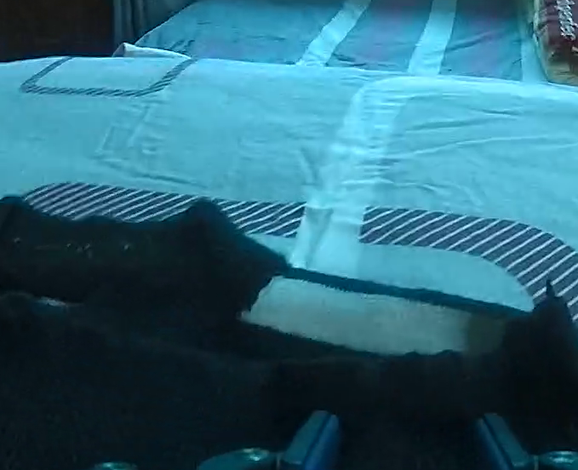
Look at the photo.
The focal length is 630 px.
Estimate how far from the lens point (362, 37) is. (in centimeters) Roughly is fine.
123

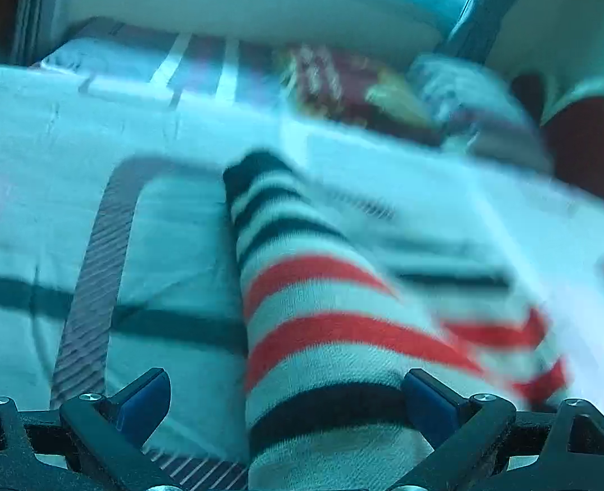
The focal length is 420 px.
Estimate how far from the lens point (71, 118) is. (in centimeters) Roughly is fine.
33

